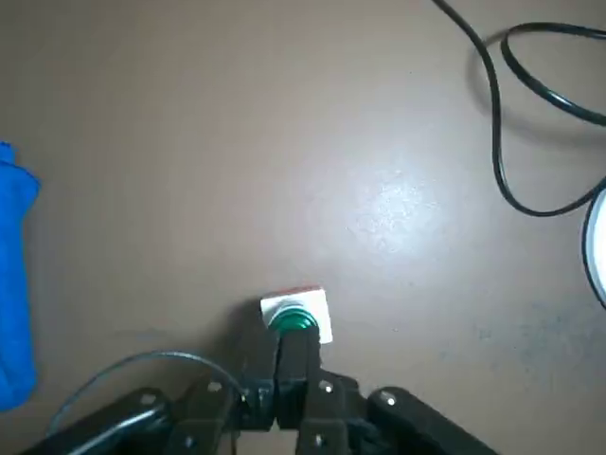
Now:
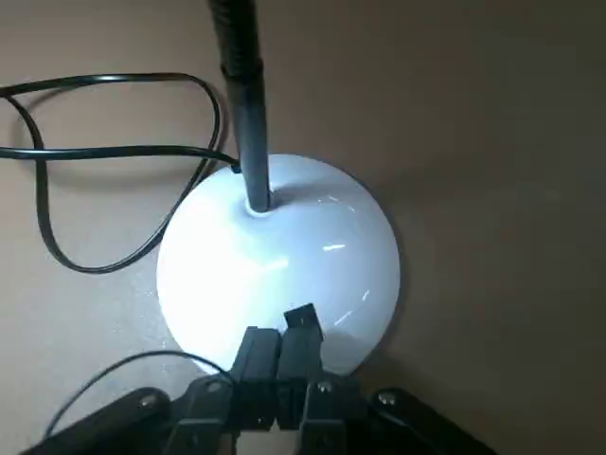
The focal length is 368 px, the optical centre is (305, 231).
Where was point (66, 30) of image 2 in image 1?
out of view
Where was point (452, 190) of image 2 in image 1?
out of view
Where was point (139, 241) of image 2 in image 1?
[570, 196]
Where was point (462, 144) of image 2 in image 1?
out of view
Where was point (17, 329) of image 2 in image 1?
[470, 246]
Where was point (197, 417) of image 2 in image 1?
on the gripper
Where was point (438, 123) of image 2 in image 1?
out of view
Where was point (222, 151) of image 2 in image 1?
out of view
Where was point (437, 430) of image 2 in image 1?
on the gripper
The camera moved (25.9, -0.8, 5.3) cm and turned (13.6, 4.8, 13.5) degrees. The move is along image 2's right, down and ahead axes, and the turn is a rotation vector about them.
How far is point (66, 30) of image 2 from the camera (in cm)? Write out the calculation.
Match in image 1: out of view, so can't triangulate
Estimated depth ≈ 25.6 cm
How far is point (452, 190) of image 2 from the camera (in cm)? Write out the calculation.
Match in image 1: out of view, so can't triangulate
Estimated depth ≈ 23.8 cm
